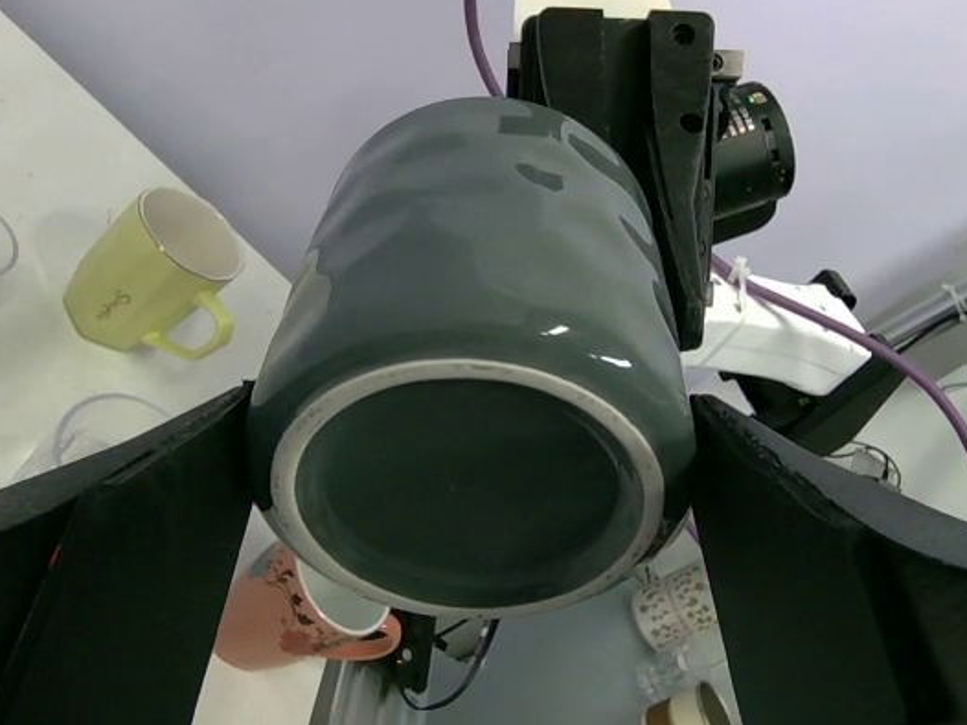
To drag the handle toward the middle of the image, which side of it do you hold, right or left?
right
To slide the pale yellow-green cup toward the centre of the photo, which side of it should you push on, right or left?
left
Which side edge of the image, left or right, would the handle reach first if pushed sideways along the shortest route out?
left
